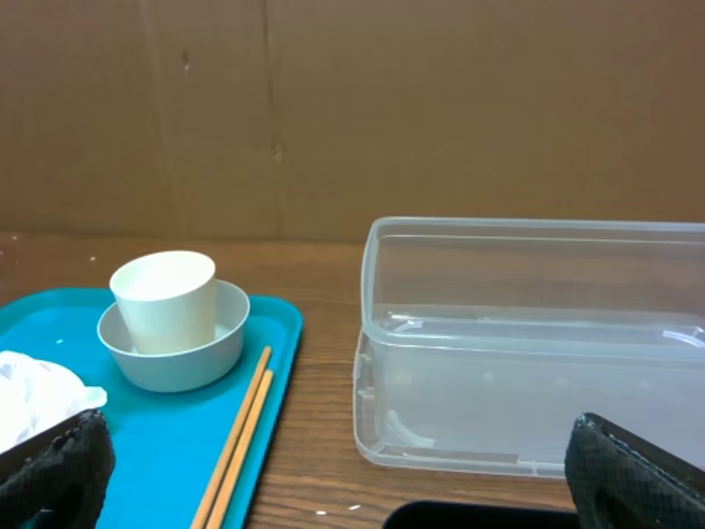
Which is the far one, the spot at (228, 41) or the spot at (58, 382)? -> The spot at (228, 41).
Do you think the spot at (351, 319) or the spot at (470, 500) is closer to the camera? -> The spot at (470, 500).
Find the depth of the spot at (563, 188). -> 57.9 centimeters.
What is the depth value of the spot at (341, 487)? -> 29.8 centimeters.
